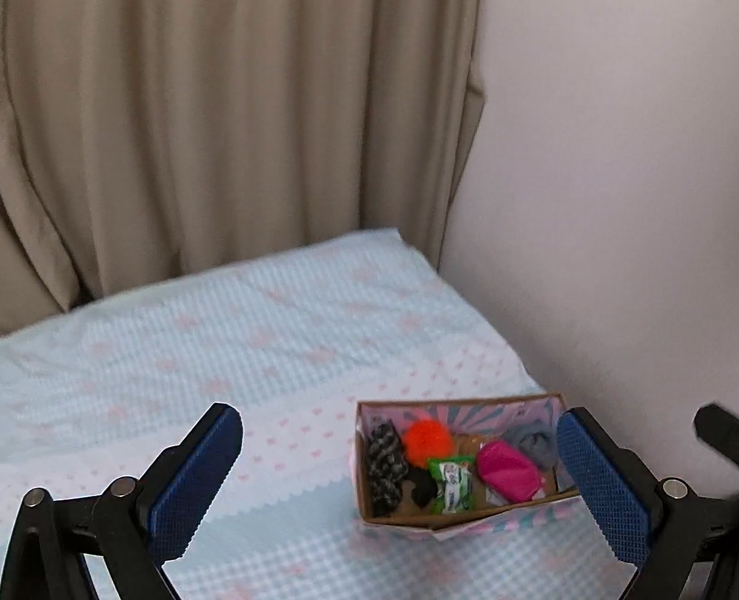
**What's the camera's distance to the grey rolled cloth near [534, 443] in mm?**
490

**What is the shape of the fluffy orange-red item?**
Round, like a ball

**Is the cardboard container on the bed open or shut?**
Open

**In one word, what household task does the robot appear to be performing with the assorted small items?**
Tidying

**How far back from the lens is the orange pom-pom near [427, 441] in mm?**
502

**How far apart are the green packet near [452, 476] and the black-and-white patterned cloth near [385, 464] in real space, point to point in mm?**
94

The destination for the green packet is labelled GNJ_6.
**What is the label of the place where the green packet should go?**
GNJ_6

